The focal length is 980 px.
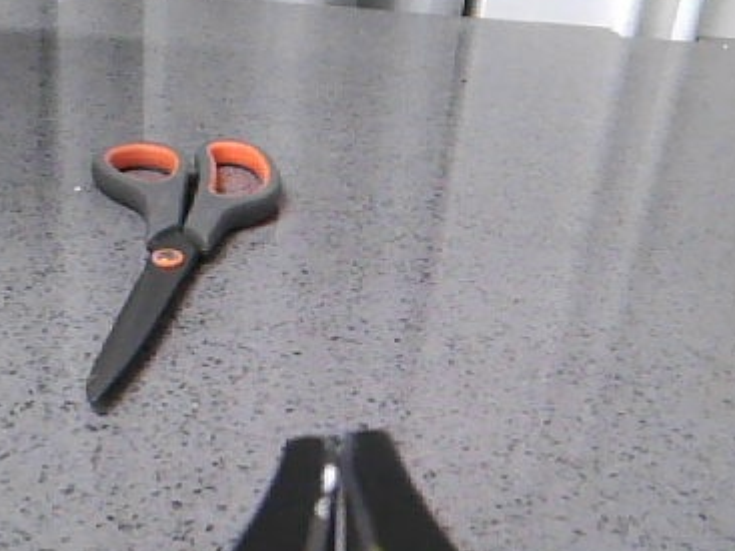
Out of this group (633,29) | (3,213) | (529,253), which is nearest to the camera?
(3,213)

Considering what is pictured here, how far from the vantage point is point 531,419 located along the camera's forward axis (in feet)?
0.95

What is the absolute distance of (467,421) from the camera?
0.938 feet

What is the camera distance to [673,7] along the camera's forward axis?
0.80m

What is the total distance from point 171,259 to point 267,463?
0.10 m

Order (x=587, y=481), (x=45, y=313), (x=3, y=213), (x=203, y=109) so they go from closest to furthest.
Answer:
(x=587, y=481) < (x=45, y=313) < (x=3, y=213) < (x=203, y=109)

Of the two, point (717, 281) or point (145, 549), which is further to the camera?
point (717, 281)

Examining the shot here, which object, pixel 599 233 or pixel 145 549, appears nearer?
pixel 145 549

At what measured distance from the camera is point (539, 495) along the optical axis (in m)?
0.26

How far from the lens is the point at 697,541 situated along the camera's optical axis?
0.828 ft

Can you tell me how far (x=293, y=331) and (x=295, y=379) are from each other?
2.8cm

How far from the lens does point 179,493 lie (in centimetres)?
24.3

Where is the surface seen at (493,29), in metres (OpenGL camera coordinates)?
(0.098, 0.191, -0.758)

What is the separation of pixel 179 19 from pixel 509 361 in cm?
45.6

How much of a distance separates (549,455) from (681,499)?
35 millimetres

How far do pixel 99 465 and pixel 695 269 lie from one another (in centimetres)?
25.8

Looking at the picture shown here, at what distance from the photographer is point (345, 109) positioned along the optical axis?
1.787 ft

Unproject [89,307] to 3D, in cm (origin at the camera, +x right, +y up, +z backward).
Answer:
(-9.1, -1.0, -31.8)

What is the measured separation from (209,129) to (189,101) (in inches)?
1.78

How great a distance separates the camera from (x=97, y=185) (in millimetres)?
405

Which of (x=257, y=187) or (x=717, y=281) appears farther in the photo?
(x=257, y=187)

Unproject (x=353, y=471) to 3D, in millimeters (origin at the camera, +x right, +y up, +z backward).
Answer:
(-1, -20, -101)

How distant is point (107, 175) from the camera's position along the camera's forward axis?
0.40 meters
